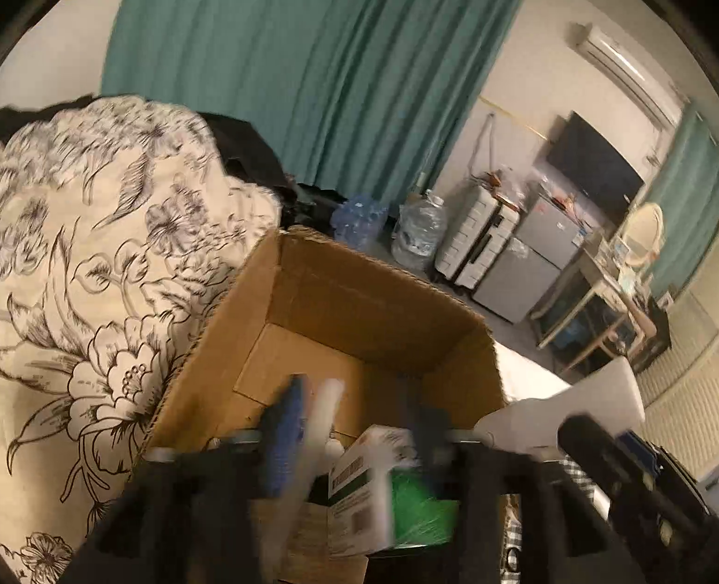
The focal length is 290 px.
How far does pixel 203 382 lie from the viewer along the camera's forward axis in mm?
163

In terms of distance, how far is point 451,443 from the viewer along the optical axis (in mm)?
77

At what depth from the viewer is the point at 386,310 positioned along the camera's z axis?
28.4 cm

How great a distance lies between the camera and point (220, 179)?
34.8cm

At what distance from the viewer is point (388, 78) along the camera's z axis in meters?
1.49

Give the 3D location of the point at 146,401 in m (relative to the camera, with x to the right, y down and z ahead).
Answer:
(-0.161, 0.081, 0.161)

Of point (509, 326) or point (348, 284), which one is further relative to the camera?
point (509, 326)

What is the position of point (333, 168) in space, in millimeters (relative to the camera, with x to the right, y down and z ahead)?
(-185, -918, 1984)

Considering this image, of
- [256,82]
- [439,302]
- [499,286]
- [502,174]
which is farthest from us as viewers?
[499,286]

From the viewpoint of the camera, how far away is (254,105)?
3.692 ft

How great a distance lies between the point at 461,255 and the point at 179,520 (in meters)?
1.67

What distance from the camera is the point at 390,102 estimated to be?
1.60 metres

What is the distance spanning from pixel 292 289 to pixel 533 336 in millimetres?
1930

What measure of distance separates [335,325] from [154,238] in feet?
0.69

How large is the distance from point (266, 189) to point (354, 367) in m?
0.34

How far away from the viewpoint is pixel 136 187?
206mm

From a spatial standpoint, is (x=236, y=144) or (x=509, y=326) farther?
(x=509, y=326)

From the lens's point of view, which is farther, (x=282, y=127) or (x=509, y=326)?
(x=509, y=326)

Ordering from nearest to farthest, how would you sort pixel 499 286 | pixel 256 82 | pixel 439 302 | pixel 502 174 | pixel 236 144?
pixel 439 302, pixel 236 144, pixel 256 82, pixel 502 174, pixel 499 286

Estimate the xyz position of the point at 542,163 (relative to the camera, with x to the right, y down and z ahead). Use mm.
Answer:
(1157, -830, 1416)

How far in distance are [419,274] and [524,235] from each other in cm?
67.4

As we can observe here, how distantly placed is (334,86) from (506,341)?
197.8 cm

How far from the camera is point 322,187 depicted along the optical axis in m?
2.08
